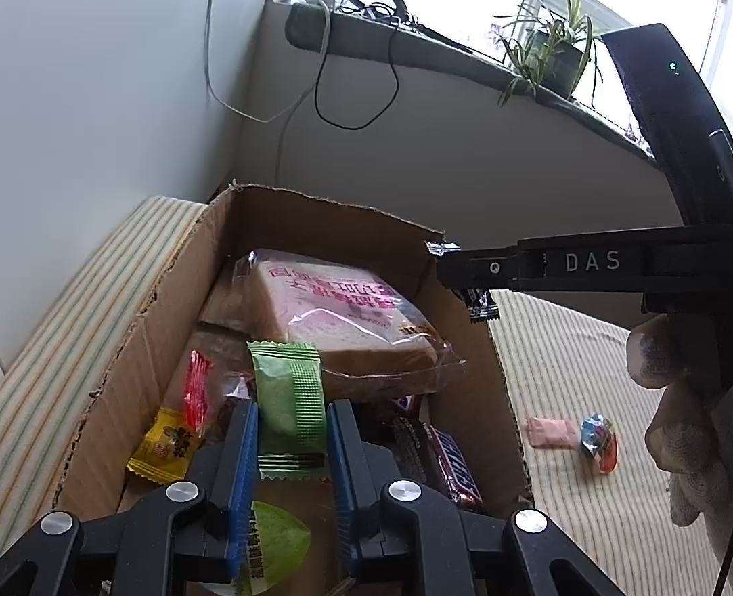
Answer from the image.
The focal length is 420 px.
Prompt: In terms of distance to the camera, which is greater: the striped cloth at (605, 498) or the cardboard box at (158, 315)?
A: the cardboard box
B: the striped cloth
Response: B

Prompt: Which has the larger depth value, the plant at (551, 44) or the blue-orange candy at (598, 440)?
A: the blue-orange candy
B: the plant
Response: B

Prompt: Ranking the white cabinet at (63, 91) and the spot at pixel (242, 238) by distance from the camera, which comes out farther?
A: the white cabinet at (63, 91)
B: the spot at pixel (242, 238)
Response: B

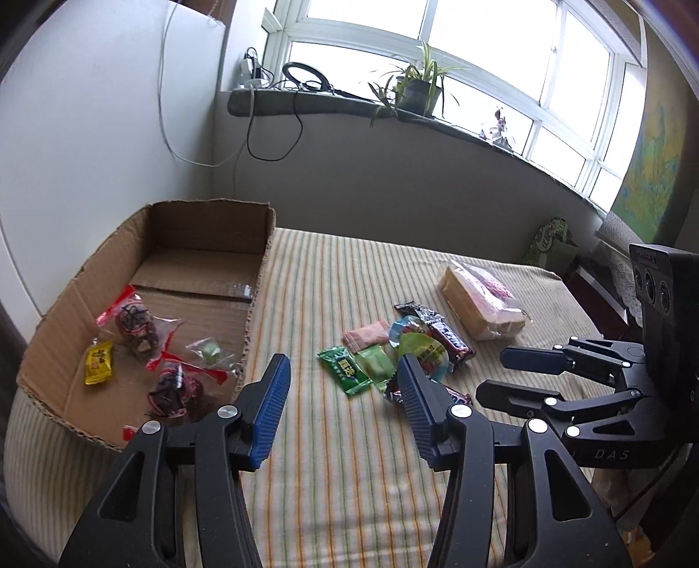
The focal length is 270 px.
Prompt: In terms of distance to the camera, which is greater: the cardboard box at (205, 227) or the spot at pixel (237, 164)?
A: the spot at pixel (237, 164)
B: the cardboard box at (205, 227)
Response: A

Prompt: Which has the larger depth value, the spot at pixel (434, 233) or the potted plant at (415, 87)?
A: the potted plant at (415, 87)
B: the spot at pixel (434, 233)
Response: B

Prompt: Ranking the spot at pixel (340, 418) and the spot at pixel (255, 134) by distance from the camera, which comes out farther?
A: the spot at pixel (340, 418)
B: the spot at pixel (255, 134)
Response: B

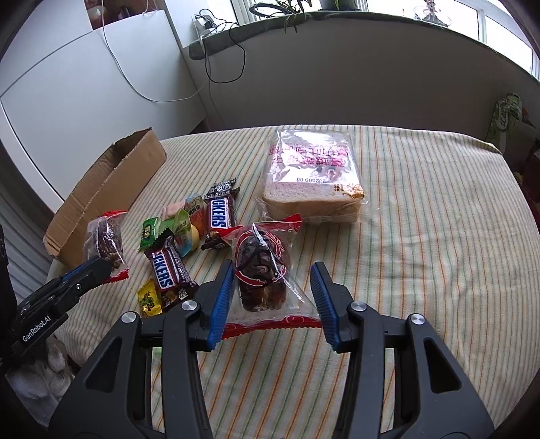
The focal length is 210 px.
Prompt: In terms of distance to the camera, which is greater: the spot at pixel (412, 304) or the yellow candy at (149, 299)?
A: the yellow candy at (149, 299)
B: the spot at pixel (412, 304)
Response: A

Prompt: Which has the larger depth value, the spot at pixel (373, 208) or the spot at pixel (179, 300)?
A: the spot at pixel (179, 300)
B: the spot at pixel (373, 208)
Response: B

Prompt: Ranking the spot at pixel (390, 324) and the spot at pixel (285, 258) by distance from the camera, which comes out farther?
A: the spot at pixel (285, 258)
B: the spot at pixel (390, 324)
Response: A

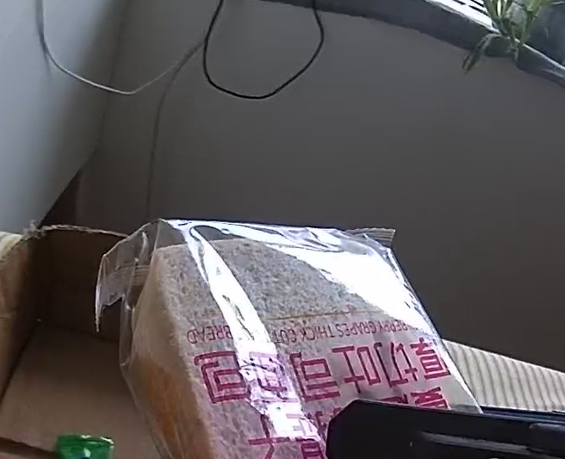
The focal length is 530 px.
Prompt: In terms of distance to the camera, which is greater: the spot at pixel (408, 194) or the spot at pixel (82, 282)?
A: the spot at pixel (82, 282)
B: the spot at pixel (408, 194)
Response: B

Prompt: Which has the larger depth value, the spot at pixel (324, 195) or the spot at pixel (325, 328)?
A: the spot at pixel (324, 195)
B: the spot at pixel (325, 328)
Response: A

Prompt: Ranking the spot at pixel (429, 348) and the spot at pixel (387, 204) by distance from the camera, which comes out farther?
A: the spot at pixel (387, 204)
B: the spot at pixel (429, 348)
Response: A

